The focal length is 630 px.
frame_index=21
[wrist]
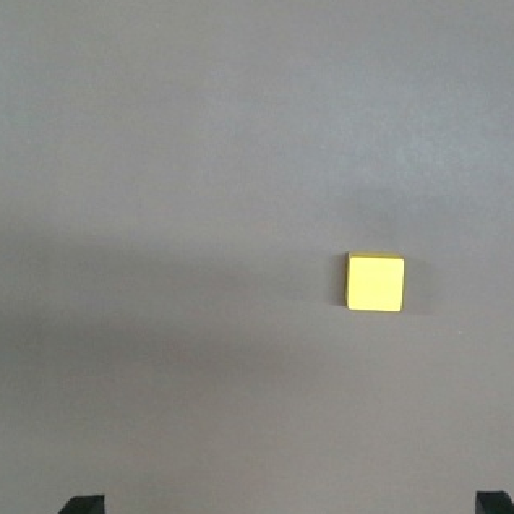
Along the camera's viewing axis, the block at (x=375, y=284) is 58.4 centimeters out.
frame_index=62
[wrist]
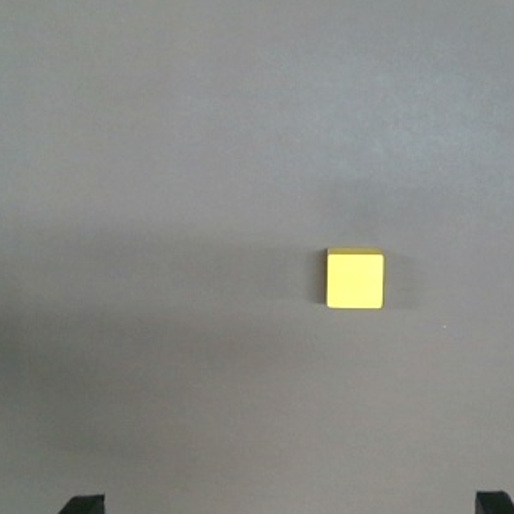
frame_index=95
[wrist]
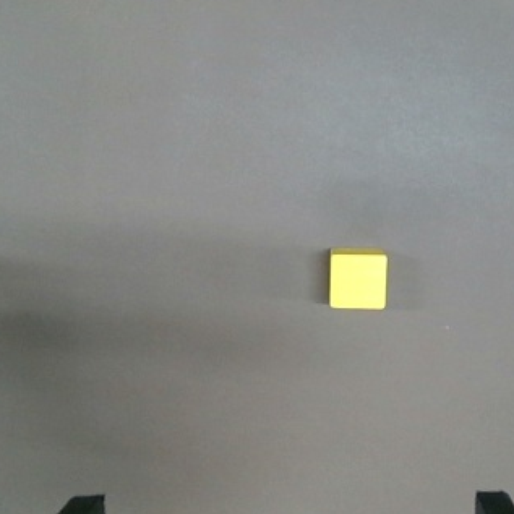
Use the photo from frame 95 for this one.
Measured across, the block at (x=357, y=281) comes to 5.1 centimeters.
